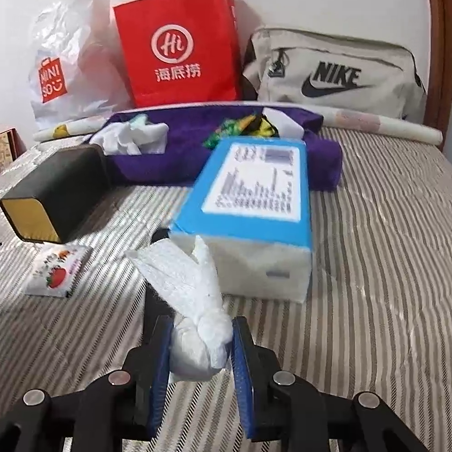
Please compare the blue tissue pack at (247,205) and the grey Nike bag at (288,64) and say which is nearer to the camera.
the blue tissue pack
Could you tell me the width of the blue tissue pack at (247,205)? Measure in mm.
86 mm
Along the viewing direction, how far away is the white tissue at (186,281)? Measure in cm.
13.9 cm
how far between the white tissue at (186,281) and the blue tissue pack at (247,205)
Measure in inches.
2.9 in
